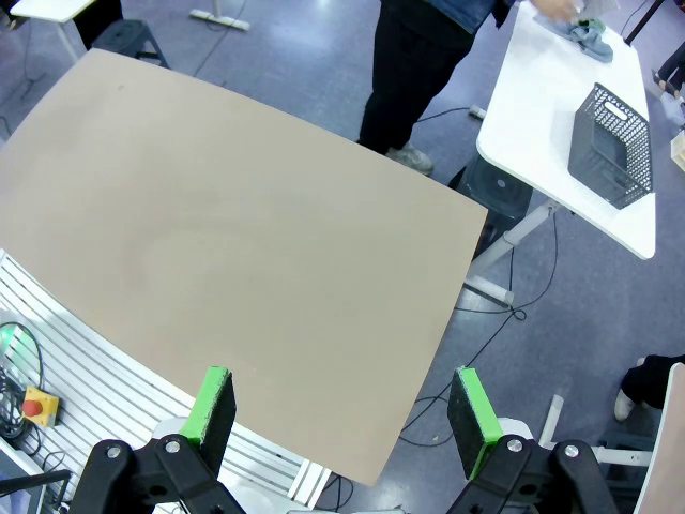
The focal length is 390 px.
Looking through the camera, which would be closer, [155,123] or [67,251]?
[67,251]

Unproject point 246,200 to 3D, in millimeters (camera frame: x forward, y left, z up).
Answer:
(733, 190, 126)

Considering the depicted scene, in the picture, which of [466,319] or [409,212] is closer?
[409,212]

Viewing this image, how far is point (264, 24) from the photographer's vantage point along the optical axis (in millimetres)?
2118

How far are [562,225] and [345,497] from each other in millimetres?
1697

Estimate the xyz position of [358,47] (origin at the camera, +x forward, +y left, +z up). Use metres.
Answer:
(2.110, -0.086, 1.330)

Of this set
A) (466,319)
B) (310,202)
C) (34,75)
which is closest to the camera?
(310,202)

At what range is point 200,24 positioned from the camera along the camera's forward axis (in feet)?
6.847

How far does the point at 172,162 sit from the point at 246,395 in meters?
0.498

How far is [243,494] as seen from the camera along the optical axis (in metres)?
0.643

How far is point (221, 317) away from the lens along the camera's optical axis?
657 millimetres

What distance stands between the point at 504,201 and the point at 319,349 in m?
1.000

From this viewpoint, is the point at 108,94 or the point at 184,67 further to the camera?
the point at 184,67

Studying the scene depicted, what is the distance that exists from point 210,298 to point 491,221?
109.5 cm

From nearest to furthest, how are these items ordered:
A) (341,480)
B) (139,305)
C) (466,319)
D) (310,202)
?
(139,305) < (310,202) < (341,480) < (466,319)

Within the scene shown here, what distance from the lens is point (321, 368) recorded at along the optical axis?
2.122 feet

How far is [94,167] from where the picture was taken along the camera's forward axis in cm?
72.7

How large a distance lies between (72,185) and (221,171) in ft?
1.188

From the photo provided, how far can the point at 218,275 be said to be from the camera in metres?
0.680

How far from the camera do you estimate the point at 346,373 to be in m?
0.649

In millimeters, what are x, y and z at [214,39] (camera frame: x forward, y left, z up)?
(2039, 808, 1414)

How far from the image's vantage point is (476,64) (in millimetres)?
2173

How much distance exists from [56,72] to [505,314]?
3125mm
